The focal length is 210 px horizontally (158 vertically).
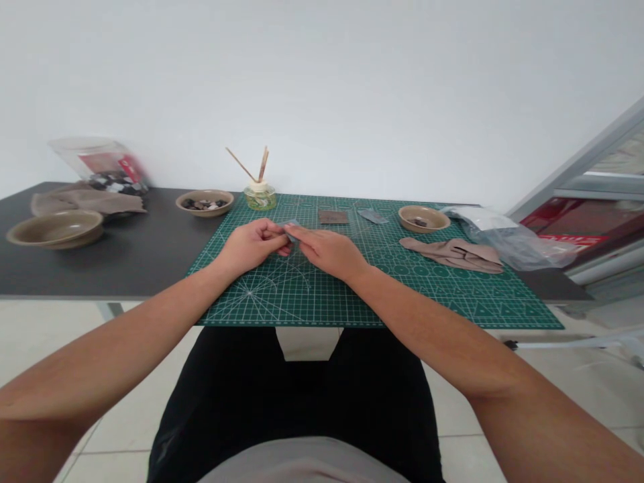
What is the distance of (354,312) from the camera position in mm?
315

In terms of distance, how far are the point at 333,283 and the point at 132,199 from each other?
507 millimetres

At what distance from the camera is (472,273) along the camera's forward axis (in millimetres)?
389

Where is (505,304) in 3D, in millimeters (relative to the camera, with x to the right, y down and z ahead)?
(305, 139, 344)

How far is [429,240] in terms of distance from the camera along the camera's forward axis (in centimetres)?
46.6

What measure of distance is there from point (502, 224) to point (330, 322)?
1.572 feet

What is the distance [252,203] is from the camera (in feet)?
1.597

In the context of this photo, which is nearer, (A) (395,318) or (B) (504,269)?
(A) (395,318)

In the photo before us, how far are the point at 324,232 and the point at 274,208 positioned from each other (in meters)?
0.246

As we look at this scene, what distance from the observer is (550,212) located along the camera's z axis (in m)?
1.371

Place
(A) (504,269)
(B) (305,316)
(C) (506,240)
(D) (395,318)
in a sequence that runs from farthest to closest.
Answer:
(C) (506,240)
(A) (504,269)
(B) (305,316)
(D) (395,318)

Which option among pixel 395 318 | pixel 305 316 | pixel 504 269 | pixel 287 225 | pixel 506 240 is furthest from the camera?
pixel 506 240

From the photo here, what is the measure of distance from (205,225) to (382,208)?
44.5 cm

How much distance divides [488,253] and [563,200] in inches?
59.44

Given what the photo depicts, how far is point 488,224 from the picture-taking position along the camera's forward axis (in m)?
0.450

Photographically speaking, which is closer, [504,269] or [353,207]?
[504,269]

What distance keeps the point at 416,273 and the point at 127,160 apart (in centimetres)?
70.3

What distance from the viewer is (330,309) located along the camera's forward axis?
1.033 ft

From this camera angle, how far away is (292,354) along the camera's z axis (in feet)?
2.906

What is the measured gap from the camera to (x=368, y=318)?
0.312 m

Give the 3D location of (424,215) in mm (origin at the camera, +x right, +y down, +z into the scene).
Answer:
(238, -81, 485)

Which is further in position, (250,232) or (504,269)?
(504,269)

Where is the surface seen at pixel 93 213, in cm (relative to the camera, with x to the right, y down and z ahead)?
(-41.7, -6.8, 38.4)
